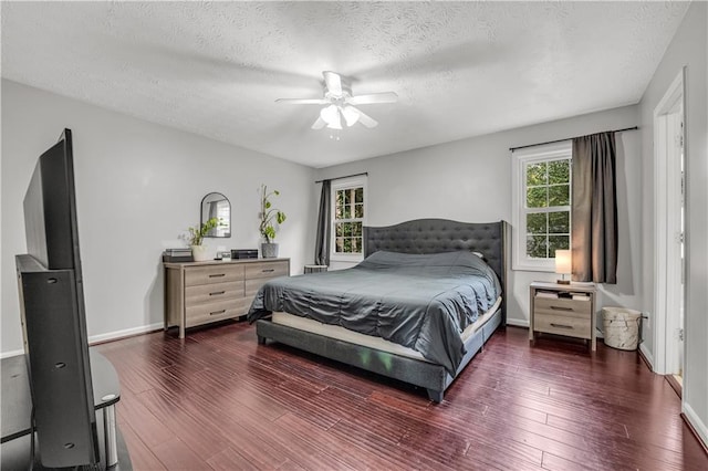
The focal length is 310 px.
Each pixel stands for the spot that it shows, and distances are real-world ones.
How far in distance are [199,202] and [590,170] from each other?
15.8 ft

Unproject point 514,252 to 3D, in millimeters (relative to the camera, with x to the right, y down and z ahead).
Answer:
(2068, 220, 3994)

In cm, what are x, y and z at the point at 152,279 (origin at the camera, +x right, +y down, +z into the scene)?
(-246, 53, 379)

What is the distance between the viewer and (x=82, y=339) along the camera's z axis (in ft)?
2.28

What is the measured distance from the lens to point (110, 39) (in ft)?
7.34

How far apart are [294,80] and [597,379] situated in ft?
11.5

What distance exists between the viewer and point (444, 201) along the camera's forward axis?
457 cm

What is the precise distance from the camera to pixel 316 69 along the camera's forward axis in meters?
2.57

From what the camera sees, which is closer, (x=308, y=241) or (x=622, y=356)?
(x=622, y=356)

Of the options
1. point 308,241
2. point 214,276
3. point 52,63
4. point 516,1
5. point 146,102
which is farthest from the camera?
point 308,241

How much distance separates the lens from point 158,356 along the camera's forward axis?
296cm

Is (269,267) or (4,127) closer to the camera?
(4,127)

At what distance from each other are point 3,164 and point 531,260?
18.3ft

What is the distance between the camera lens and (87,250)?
3.28 metres

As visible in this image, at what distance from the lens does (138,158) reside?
368 cm

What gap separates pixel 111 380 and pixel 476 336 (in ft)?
8.51

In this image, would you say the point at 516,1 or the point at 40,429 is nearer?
the point at 40,429

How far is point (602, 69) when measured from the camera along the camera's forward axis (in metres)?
2.60

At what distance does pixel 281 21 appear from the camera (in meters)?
2.03

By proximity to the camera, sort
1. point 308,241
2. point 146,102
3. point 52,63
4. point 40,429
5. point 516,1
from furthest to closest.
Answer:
point 308,241 → point 146,102 → point 52,63 → point 516,1 → point 40,429

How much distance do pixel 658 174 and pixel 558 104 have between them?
1186mm

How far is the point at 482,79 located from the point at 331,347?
2720 millimetres

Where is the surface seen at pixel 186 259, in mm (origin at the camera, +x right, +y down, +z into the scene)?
(-2084, 296, 3865)
